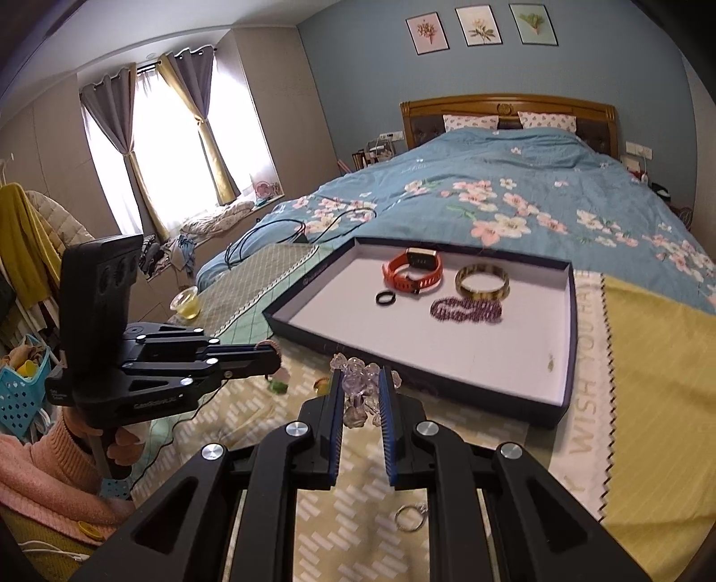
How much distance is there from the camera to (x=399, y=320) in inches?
10.93

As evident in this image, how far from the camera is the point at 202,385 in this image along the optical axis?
14.4cm

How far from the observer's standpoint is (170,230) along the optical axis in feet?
6.418

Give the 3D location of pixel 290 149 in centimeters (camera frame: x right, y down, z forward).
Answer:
(-66.3, -155.1, 227.1)

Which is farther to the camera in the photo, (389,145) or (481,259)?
(389,145)

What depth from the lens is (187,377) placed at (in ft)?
0.470

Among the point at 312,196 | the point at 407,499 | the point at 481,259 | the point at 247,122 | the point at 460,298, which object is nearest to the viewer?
the point at 407,499

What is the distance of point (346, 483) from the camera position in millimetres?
160

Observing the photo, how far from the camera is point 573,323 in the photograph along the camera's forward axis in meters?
0.183

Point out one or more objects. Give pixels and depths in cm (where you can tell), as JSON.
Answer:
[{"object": "blue floral quilt", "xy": [514, 188], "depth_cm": 71.4}, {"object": "clear crystal bead bracelet", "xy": [358, 391]}, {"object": "plastic cup", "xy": [185, 304], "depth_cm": 37.9}, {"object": "small green ornament", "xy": [277, 386], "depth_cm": 24.6}, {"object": "silver ring", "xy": [411, 517]}]

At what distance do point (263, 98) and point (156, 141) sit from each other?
3.440ft

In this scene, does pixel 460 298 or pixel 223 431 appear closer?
pixel 223 431

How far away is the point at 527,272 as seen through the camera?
0.888 feet

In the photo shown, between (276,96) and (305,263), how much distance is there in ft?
8.396

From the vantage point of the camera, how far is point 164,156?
5.480ft

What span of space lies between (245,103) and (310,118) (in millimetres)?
725

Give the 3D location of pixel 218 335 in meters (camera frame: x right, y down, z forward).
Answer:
(-0.192, 0.034, 0.338)

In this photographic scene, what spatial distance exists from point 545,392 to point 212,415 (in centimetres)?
29.6
